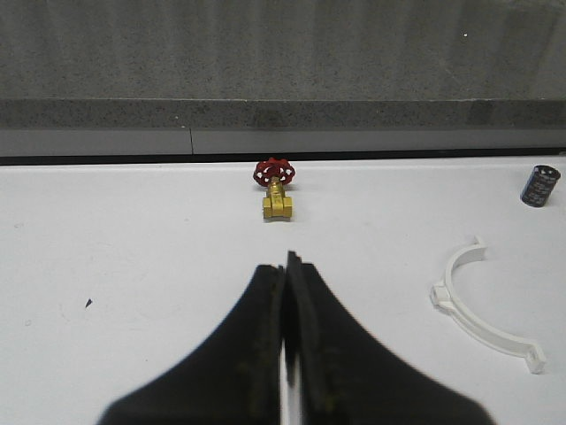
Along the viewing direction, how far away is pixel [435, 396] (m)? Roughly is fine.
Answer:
0.06 metres
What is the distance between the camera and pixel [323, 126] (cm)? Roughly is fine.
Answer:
57 centimetres
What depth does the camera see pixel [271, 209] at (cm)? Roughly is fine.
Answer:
50 centimetres
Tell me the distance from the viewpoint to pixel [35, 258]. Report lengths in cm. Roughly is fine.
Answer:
45 centimetres
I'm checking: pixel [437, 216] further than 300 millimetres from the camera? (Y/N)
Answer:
Y
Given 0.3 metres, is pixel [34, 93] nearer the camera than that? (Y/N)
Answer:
N
